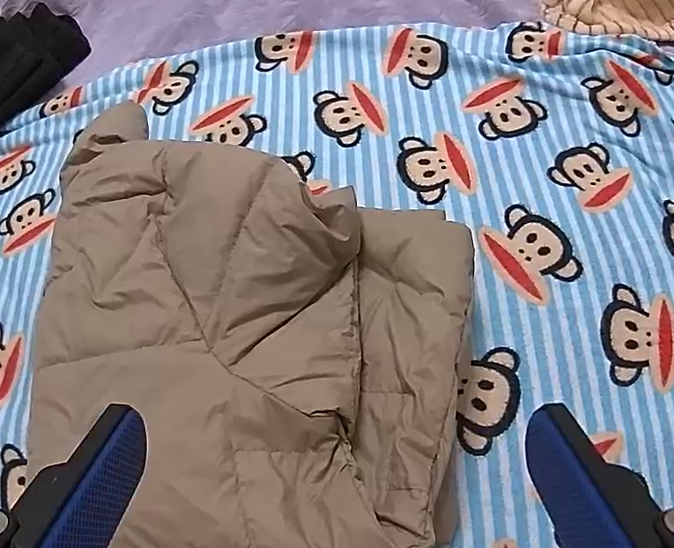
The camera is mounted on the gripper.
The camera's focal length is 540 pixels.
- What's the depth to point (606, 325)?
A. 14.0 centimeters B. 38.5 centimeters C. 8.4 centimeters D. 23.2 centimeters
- B
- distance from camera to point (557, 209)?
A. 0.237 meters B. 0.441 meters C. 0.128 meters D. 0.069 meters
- B
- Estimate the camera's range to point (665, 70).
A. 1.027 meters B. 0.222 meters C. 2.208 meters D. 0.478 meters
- D
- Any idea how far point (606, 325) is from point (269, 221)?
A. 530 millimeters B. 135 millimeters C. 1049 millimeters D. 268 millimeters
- D
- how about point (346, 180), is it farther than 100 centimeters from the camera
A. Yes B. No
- B
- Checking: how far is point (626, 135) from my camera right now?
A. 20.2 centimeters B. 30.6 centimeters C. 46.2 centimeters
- C
